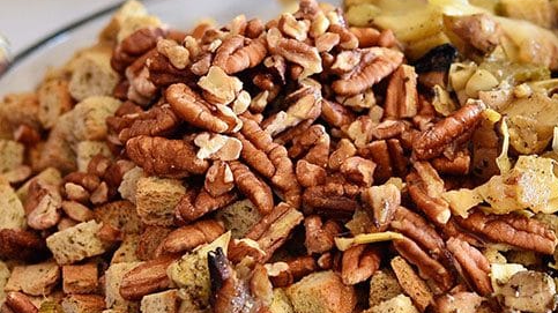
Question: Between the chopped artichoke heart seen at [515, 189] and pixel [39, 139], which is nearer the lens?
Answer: The chopped artichoke heart seen at [515, 189]

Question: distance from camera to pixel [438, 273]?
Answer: 23.6 in

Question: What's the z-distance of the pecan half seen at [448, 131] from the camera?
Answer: 24.6 in

